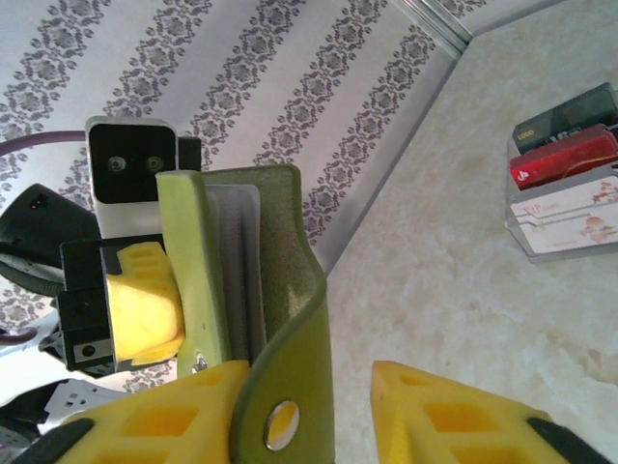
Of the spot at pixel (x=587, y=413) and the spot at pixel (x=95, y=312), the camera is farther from the spot at pixel (x=587, y=413).
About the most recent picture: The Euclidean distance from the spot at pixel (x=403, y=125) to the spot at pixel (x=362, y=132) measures 93 millimetres.
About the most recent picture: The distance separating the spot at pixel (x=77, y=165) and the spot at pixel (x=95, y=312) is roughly 582 millimetres.
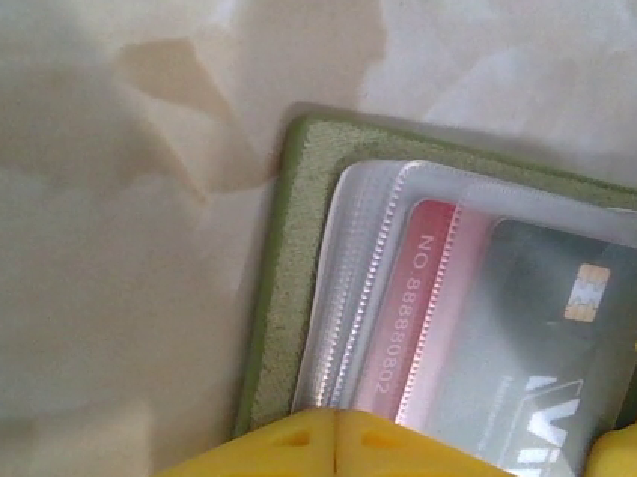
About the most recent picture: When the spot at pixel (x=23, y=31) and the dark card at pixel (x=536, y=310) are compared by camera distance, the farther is the dark card at pixel (x=536, y=310).
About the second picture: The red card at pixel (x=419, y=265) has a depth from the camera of 92 millimetres.
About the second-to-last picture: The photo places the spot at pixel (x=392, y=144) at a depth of 809 millimetres.
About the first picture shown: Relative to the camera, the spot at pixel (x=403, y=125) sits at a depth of 806 millimetres.
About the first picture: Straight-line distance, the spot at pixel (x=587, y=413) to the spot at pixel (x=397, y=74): 684 millimetres.
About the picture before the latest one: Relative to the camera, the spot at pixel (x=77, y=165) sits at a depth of 664 millimetres.
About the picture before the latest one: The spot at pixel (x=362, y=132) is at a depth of 789 millimetres.
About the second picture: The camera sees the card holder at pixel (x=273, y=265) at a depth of 86 millimetres.
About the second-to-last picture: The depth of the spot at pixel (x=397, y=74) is 779 millimetres.
